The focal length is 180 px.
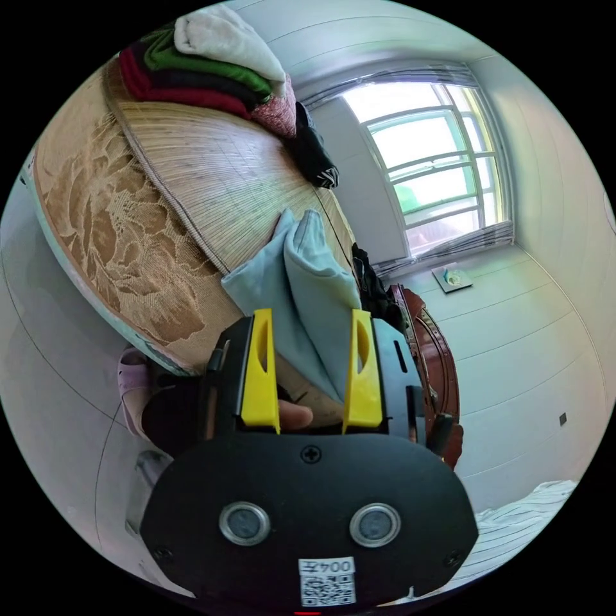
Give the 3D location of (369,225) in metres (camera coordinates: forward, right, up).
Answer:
(3.637, 1.275, 1.998)

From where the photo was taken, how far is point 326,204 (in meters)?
1.491

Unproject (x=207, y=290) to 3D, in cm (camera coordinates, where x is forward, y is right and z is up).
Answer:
(30.8, -20.0, 4.7)

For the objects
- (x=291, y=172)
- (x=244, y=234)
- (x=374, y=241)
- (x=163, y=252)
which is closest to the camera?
(x=163, y=252)

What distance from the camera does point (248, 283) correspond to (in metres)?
0.312

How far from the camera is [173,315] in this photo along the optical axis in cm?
29.8

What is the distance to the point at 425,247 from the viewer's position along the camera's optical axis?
150.32 inches

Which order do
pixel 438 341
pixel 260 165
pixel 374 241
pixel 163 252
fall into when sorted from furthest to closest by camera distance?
pixel 374 241
pixel 438 341
pixel 260 165
pixel 163 252

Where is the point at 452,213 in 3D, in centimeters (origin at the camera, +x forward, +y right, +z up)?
(304.3, 326.3, 236.6)

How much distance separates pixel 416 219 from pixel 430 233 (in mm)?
525

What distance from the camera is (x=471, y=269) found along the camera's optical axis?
316.4 centimetres

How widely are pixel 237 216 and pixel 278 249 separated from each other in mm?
138

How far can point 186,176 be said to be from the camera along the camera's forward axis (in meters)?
0.246

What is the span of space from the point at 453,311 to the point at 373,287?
2.540 m

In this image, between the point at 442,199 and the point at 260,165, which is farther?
the point at 442,199

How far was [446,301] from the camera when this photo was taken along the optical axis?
3219 millimetres

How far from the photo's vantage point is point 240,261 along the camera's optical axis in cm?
36.4

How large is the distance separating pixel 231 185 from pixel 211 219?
166 mm

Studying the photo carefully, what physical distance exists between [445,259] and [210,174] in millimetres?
5026

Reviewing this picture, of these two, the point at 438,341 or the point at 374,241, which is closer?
the point at 438,341

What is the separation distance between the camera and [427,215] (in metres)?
3.323

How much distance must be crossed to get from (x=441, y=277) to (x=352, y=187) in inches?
113.28
